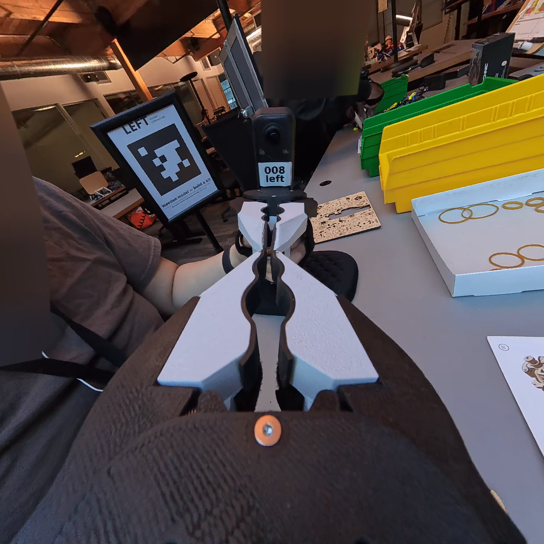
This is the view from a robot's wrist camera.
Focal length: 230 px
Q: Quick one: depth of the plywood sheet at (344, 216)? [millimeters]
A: ~472 millimeters
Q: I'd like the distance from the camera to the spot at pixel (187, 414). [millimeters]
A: ~58 millimeters
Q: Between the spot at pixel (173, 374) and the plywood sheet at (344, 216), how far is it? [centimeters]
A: ~46.6 centimeters
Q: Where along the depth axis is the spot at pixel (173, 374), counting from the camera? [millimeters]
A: ~66 millimeters
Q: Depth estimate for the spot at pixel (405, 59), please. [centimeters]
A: ~174.6 centimeters
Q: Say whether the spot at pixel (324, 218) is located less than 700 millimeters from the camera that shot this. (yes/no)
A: Yes
